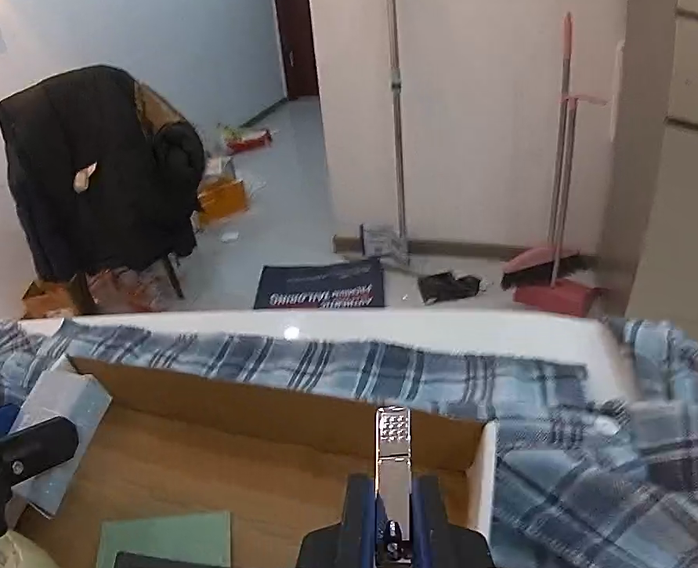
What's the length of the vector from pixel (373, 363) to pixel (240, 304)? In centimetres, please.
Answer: 142.9 centimetres
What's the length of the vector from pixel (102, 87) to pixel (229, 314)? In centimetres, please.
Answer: 122.7 centimetres
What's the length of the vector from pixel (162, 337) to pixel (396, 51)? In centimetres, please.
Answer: 129.7 centimetres
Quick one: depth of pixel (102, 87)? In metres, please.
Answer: 1.196 metres
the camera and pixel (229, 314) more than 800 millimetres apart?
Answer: No
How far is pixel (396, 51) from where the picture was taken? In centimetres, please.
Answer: 134.9 centimetres
